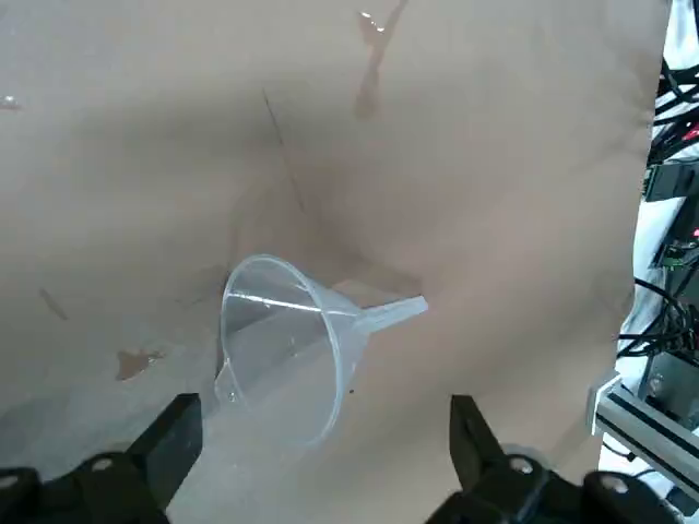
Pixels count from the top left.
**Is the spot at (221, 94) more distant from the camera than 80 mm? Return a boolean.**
true

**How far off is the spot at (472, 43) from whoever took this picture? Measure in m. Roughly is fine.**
0.23 m

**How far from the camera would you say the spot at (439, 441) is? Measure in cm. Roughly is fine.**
37 cm

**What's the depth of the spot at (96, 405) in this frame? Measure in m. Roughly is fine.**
0.21 m

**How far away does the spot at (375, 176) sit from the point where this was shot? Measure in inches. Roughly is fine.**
9 in

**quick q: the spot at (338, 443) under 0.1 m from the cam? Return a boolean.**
false

